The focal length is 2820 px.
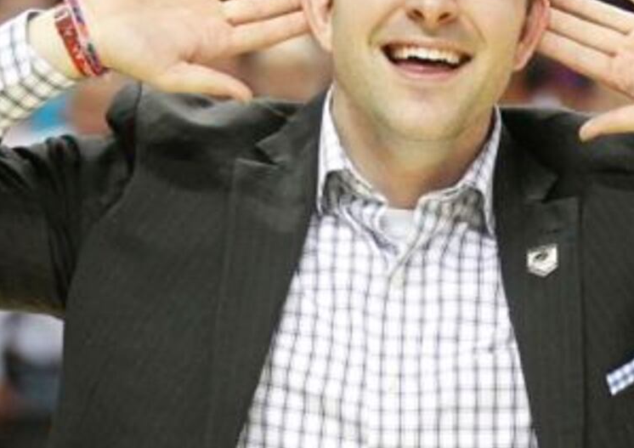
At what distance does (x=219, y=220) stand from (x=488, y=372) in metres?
0.46

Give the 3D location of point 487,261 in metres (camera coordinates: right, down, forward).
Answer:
(0.26, 0.06, 4.22)

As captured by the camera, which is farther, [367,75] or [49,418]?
[49,418]

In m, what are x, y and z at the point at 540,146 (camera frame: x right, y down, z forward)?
(0.35, -0.12, 4.37)

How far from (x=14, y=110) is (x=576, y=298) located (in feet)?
2.84

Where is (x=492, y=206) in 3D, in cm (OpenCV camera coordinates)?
(26, -3, 423)

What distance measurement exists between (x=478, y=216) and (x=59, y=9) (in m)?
0.70

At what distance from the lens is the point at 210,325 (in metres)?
4.09

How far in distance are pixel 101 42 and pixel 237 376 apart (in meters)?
0.55

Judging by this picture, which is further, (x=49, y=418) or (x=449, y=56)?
(x=49, y=418)

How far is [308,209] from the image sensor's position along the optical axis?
4.20 meters

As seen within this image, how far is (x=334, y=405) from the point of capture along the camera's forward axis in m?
4.08

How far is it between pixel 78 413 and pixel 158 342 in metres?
0.16

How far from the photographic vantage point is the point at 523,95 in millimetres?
10560

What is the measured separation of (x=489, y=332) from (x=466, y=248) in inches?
6.4

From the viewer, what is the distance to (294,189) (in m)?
4.22

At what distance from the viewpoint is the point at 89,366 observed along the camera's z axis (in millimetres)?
4115

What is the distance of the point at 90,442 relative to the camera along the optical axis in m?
4.10

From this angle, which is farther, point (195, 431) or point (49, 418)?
point (49, 418)

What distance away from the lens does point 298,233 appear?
164 inches

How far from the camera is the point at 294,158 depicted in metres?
4.28
